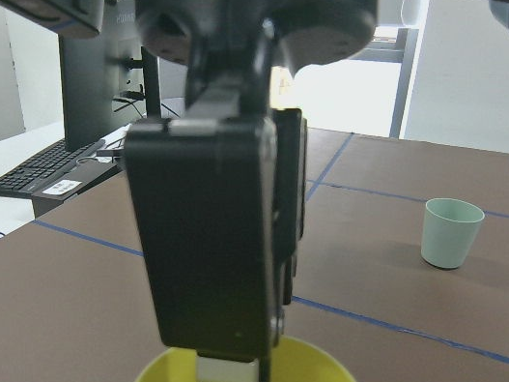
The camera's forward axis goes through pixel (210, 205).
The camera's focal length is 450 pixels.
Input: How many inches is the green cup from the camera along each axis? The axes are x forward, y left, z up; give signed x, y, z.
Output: (24.4, -13.2, -0.9)
